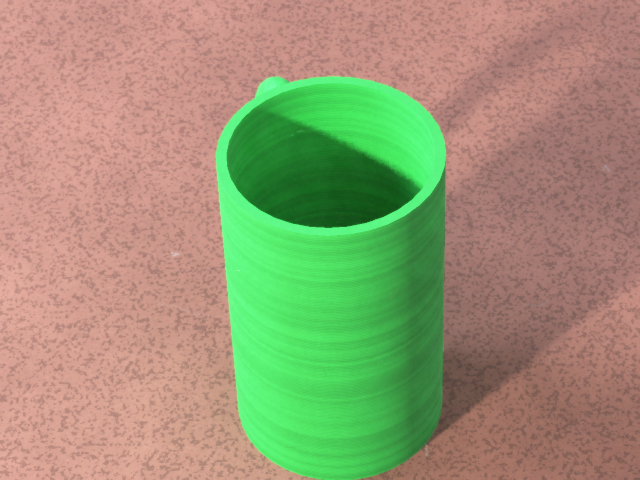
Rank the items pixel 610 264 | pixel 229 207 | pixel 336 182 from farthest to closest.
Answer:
pixel 610 264
pixel 336 182
pixel 229 207

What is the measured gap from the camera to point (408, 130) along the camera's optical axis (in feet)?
2.09

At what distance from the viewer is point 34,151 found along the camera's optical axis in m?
0.78

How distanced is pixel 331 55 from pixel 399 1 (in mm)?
40

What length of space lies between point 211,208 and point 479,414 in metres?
0.13

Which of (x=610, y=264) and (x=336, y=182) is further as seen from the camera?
(x=610, y=264)

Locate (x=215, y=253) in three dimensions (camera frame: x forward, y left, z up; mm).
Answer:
(742, 36, -5)

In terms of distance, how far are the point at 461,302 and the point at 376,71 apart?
0.391 ft

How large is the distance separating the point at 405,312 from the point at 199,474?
0.09 m

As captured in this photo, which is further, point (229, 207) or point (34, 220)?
point (34, 220)

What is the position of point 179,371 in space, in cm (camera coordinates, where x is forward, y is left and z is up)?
(70.6, 4.6, -4.3)

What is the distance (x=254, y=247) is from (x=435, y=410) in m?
0.10

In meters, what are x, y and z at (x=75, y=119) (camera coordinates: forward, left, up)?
(0.791, 0.089, 0.044)

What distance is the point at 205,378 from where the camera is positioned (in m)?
0.70

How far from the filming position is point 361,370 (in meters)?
0.64

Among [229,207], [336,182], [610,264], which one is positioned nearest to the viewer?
[229,207]

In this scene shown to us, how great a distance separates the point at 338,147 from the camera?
0.66m

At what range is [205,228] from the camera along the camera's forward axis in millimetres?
751

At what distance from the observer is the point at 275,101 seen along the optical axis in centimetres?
63.7

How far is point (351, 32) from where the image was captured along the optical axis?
82.0 centimetres

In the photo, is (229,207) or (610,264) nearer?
(229,207)

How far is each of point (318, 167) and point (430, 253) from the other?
0.188 ft

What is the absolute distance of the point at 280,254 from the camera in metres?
0.60
